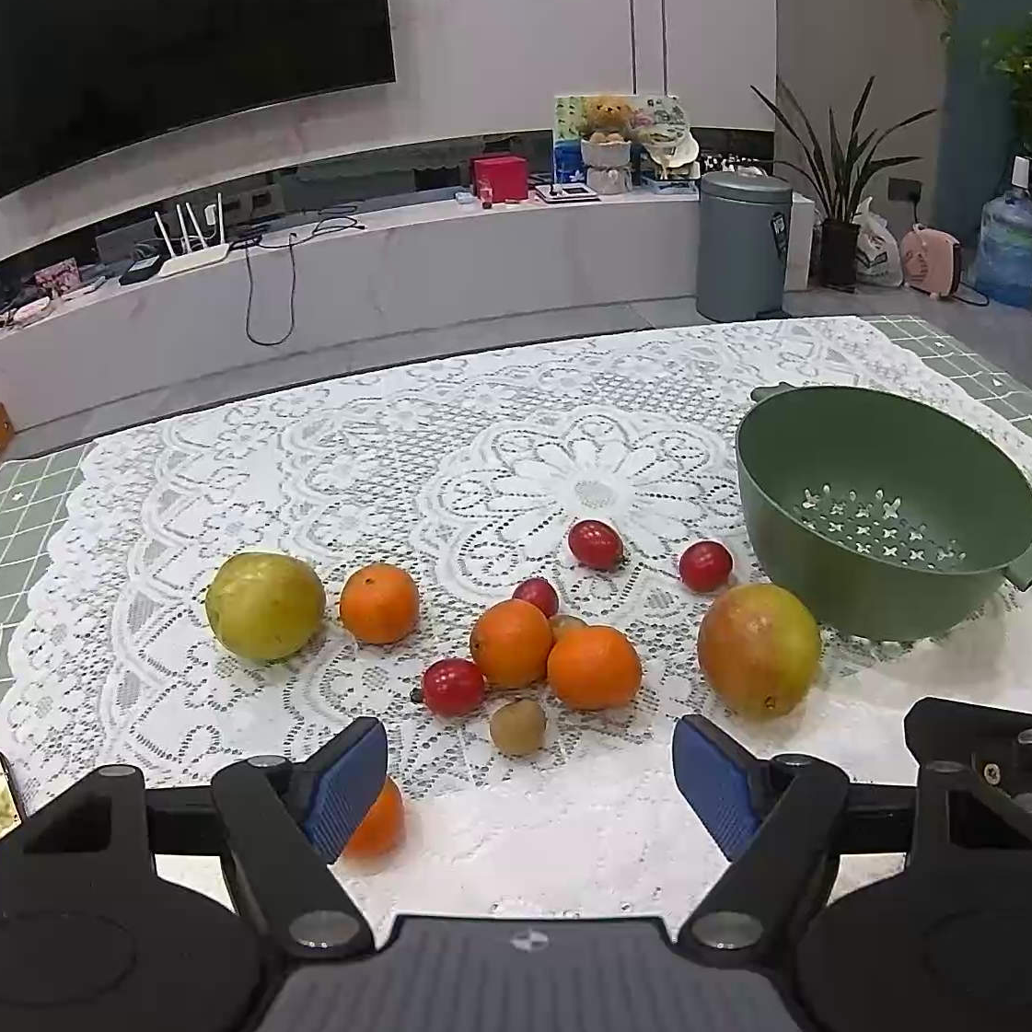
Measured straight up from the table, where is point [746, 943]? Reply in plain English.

Point [746, 943] is 22.4 centimeters above the table.

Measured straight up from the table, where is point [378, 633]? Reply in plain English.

Point [378, 633] is 1.7 centimeters above the table.

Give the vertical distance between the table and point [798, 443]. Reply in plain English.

Relative to the table, the height of point [798, 443] is 4.9 centimeters.

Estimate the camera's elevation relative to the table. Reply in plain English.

The camera is 29.2 centimeters above the table.

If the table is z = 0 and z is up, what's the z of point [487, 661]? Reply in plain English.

Point [487, 661] is 2.6 centimeters above the table.

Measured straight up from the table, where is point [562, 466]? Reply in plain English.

Point [562, 466] is 0.0 centimeters above the table.

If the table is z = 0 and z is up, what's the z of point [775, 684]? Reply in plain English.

Relative to the table, the height of point [775, 684] is 3.8 centimeters.

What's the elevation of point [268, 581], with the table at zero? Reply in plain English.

Measured up from the table, point [268, 581] is at 5.5 centimeters.

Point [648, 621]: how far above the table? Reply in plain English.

Relative to the table, the height of point [648, 621] is 0.0 centimeters.

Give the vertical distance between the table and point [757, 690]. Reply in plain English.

Measured up from the table, point [757, 690] is at 3.4 centimeters.

